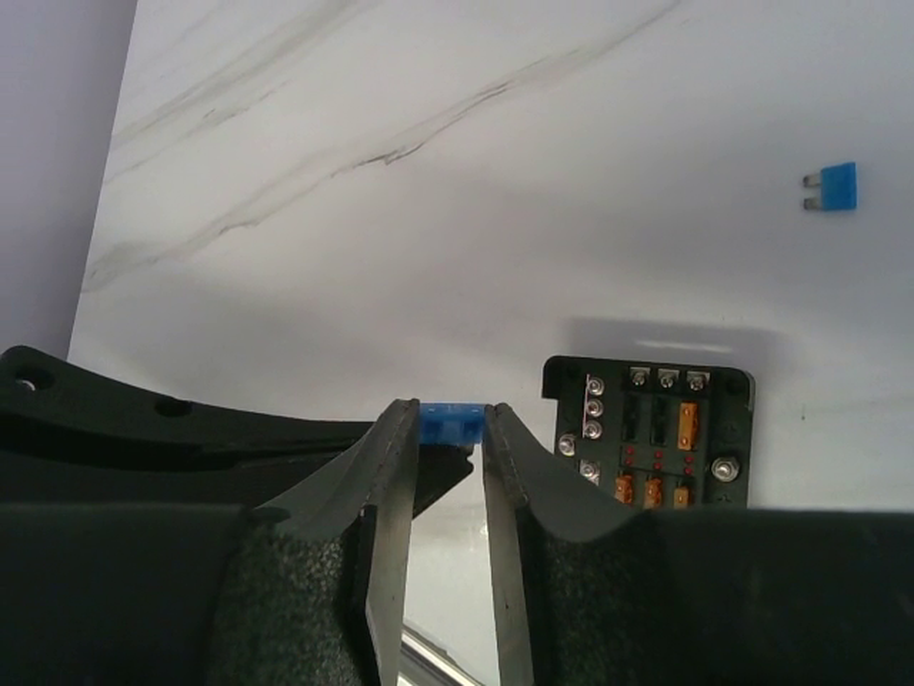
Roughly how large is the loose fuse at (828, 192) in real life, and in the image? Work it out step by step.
Actual size: about 1.9 cm
Edges: (827, 166), (830, 212)
Apparent size = sqrt((830 - 827)^2 + (212 - 166)^2) = 46 px
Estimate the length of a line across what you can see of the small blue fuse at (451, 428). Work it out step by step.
Actual size: about 1.1 cm
Edges: (451, 446), (452, 403)
Apparent size = sqrt((452 - 451)^2 + (446 - 403)^2) = 43 px
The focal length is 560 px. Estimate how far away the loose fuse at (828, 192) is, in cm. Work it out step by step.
Distance = focal length * actual size / apparent size = 560 * 1.9 / 46 = 23.1 cm
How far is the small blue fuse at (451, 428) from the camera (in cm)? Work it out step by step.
Distance = focal length * actual size / apparent size = 560 * 1.1 / 43 = 14.3 cm
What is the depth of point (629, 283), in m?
0.28
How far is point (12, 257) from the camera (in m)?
0.60
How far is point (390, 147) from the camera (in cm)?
36.2
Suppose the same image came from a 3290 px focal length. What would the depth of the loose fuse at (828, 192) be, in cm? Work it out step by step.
Distance = focal length * actual size / apparent size = 3290 * 1.9 / 46 = 135.9 cm
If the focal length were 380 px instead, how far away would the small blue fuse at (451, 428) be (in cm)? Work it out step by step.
Distance = focal length * actual size / apparent size = 380 * 1.1 / 43 = 9.7 cm
